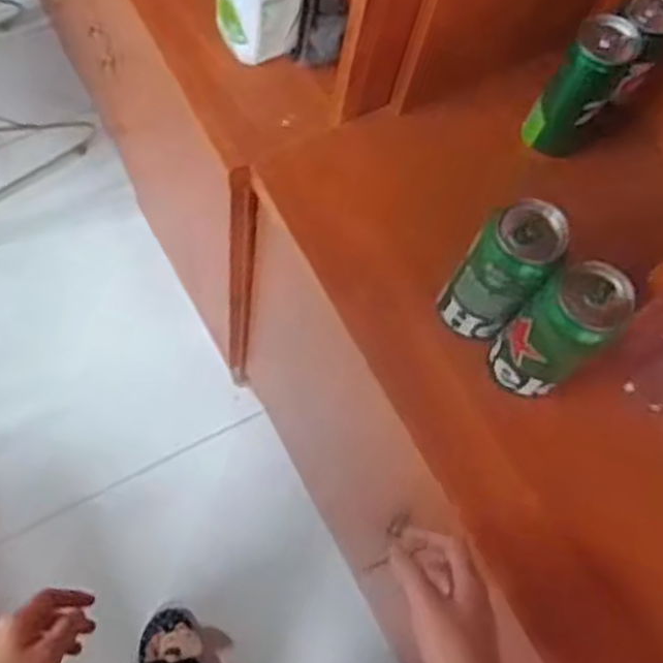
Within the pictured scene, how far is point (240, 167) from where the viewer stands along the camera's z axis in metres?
0.79

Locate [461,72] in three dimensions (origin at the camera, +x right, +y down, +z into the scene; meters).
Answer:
(0.133, -0.277, 0.860)

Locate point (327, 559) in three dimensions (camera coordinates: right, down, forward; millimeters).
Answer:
(-15, 382, 1334)

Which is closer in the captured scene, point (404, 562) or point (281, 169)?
point (404, 562)

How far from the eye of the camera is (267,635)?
1.33m

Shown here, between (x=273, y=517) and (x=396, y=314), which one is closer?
(x=396, y=314)

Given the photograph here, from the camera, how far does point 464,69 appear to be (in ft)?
2.81

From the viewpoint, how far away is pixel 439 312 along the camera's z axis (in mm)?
735

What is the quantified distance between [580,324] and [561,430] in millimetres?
164

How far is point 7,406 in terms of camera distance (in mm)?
1481

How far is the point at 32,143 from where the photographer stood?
5.195 feet

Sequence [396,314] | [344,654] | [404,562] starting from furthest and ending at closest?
[344,654]
[396,314]
[404,562]

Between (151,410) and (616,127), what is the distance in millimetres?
996

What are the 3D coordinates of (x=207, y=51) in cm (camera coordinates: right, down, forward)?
(-13.8, -30.2, 82.6)

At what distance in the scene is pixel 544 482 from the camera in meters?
0.73

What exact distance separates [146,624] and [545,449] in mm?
885

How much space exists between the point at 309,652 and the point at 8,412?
72.2 cm

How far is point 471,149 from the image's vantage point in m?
0.82

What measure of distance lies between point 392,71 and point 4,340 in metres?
1.07

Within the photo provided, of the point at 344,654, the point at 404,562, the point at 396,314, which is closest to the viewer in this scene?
the point at 404,562

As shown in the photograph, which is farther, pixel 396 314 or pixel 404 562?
pixel 396 314

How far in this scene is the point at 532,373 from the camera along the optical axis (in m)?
0.66

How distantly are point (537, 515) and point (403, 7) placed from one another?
0.46m
